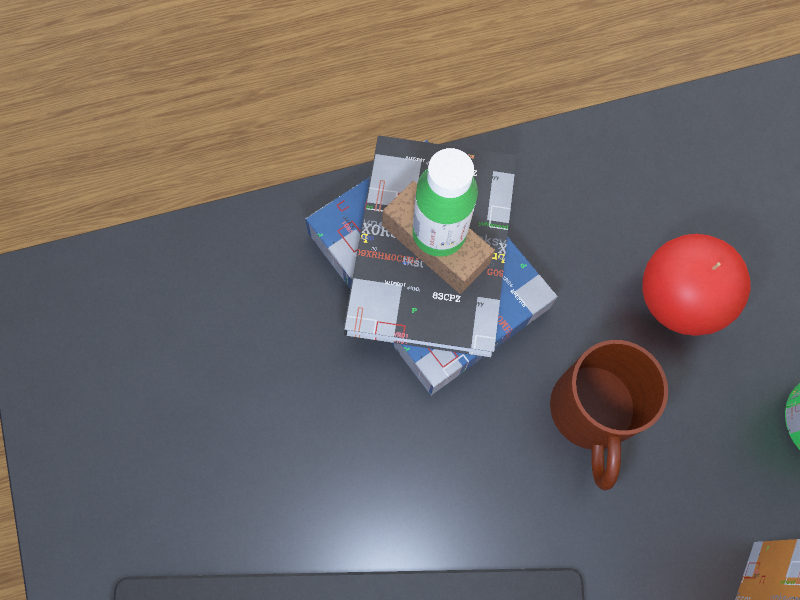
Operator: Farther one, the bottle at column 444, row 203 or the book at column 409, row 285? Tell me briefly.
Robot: The book is the farther one.
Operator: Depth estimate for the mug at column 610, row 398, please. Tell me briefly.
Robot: Roughly 0.678 m from the viewpoint.
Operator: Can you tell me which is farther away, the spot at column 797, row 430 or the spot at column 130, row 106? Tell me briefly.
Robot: The spot at column 130, row 106, it's more distant.
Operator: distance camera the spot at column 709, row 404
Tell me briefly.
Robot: About 0.683 m from the camera.
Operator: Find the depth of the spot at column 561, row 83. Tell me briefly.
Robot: Close to 1.826 m.
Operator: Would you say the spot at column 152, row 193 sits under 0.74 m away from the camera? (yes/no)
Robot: No
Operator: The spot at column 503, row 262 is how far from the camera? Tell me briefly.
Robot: Looks like 0.661 m.
